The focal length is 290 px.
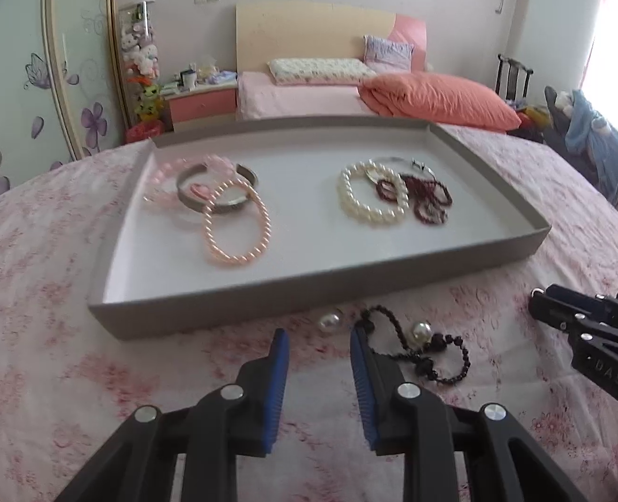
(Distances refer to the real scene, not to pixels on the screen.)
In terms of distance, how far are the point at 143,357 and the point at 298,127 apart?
0.839 ft

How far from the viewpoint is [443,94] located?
1.003 m

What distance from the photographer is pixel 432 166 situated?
286 millimetres

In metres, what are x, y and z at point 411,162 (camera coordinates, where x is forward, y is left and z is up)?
(0.279, -0.106, 0.093)

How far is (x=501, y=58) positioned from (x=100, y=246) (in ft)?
9.147

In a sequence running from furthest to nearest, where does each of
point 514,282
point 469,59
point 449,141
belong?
point 469,59
point 449,141
point 514,282

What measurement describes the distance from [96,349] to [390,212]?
221 mm

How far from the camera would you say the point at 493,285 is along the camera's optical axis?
0.581 ft

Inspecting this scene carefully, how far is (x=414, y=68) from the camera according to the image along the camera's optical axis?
1.887 meters

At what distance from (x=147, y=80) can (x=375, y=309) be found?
2.075 m

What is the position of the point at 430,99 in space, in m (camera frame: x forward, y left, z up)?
(0.991, -0.489, 0.629)

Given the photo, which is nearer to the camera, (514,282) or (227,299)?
(227,299)

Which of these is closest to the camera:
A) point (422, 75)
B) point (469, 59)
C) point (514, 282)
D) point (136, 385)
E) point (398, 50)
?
point (136, 385)

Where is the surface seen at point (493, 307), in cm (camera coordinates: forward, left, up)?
(16.3, -12.4, -3.7)

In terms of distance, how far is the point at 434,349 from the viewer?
0.140 meters

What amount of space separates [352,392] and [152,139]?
0.925ft

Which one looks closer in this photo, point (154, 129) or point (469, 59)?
point (154, 129)

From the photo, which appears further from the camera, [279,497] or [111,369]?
[111,369]

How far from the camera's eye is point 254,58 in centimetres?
166.5

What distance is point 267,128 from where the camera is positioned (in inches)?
10.97

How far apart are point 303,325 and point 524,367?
0.141 m

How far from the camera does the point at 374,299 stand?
0.544ft

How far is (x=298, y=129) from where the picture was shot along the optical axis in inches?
11.30
